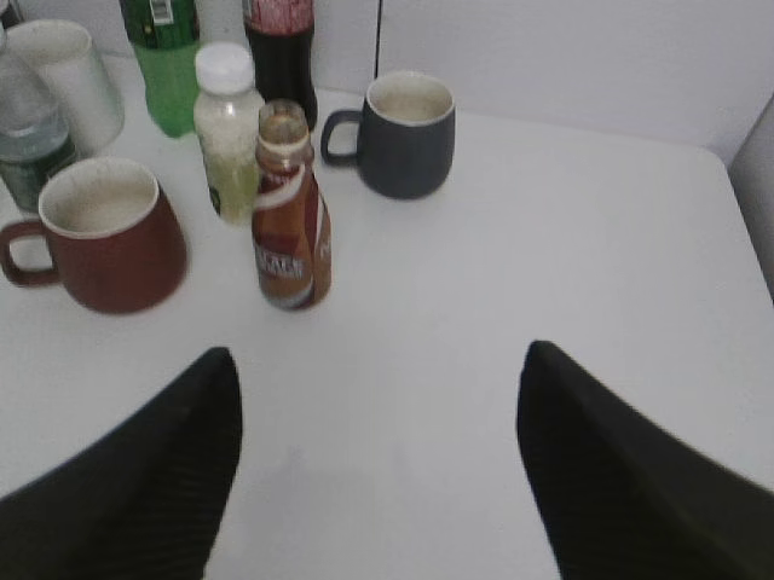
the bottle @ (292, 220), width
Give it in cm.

about 4.5 centimetres

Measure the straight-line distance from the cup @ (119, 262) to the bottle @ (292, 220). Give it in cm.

about 11.9 centimetres

